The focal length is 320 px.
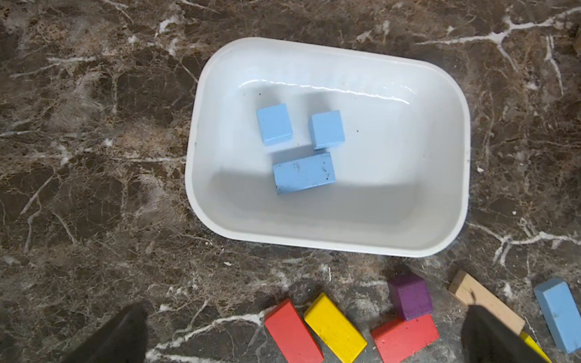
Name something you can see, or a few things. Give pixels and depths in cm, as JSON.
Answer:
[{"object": "glossy white tub", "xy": [403, 166], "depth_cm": 33.5}]

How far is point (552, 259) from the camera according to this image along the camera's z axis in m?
0.341

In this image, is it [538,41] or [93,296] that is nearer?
[93,296]

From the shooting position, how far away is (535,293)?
1.103 ft

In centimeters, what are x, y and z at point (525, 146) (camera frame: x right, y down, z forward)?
(26.8, -3.8, 34.4)

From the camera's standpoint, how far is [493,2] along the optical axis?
34.8 centimetres

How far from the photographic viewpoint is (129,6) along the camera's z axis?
13.02 inches

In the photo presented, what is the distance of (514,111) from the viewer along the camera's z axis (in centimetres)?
34.4

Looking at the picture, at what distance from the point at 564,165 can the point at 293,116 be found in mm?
314

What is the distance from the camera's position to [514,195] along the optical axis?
34.2 cm

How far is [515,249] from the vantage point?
34.0 cm

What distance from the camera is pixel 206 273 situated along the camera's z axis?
328 millimetres

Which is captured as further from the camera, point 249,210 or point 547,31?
point 547,31

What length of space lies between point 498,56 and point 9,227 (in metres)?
0.543

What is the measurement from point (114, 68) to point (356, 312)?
34.3 cm

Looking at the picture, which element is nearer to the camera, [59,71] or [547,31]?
[59,71]

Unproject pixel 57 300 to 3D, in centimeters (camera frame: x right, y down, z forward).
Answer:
(-21.8, 10.3, 32.2)

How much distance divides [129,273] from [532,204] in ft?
1.408
